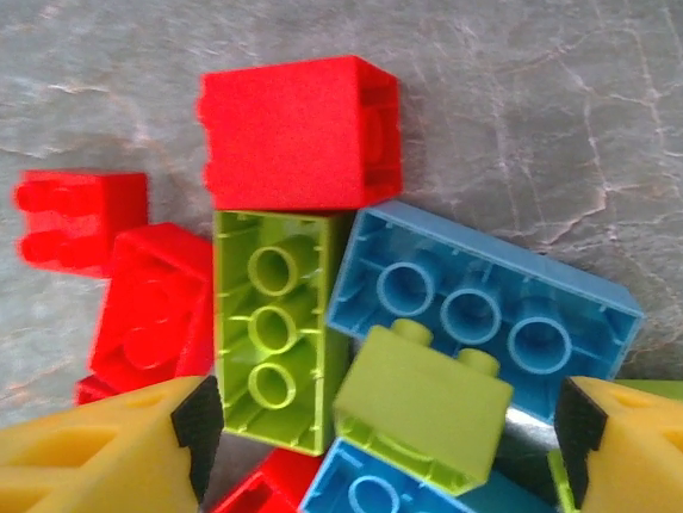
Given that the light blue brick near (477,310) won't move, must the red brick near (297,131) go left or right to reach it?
right
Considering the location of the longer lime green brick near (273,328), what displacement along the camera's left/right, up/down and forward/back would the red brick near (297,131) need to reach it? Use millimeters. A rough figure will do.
left: 11 mm; down: 48 mm; forward: 25 mm
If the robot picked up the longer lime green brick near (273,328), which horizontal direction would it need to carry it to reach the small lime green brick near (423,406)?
right
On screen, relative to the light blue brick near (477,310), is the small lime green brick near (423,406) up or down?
down
